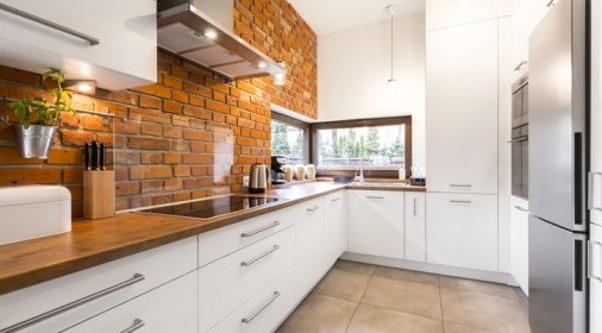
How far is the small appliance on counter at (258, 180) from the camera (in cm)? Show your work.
Endpoints: (259, 163), (257, 193)
Actual size: about 23.4 cm
Size in pixels = sqrt((259 - 257)^2 + (193 - 163)^2) = 30 px
Focal length: about 270 px
Depth = focal length * actual size / size in pixels = 270 * 23.4 / 30 = 210.6 cm
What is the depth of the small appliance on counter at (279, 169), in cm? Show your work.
Endpoints: (277, 155), (278, 184)
Actual size: about 28.6 cm
Size in pixels = sqrt((278 - 277)^2 + (184 - 155)^2) = 29 px
Depth = focal length * actual size / size in pixels = 270 * 28.6 / 29 = 266.3 cm
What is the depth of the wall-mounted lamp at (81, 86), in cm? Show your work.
Endpoints: (62, 86), (95, 87)
Actual size: about 14.3 cm
Size in pixels = sqrt((95 - 62)^2 + (87 - 86)^2) = 33 px
Depth = focal length * actual size / size in pixels = 270 * 14.3 / 33 = 117.0 cm
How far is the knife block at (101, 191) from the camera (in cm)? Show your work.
Endpoints: (99, 169), (99, 218)
Actual size: about 21.2 cm
Size in pixels = 218 - 169 = 49 px
Depth = focal length * actual size / size in pixels = 270 * 21.2 / 49 = 116.8 cm
